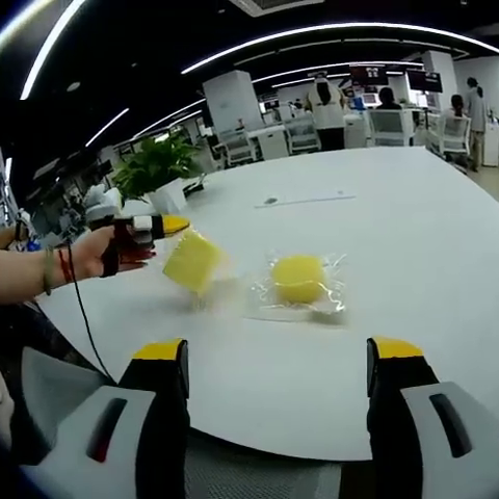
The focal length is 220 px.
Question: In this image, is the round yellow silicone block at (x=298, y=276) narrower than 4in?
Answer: Yes.

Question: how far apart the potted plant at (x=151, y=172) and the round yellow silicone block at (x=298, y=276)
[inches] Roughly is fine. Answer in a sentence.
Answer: Between the potted plant at (x=151, y=172) and the round yellow silicone block at (x=298, y=276), the distance is 26in.

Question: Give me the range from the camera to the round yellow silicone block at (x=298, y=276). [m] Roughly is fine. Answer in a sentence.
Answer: The estimated depth of the round yellow silicone block at (x=298, y=276) from the camera is 0.32m.

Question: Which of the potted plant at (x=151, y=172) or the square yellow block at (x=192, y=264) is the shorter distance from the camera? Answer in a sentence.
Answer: Between the potted plant at (x=151, y=172) and the square yellow block at (x=192, y=264), the one that comes first in depth is the square yellow block.

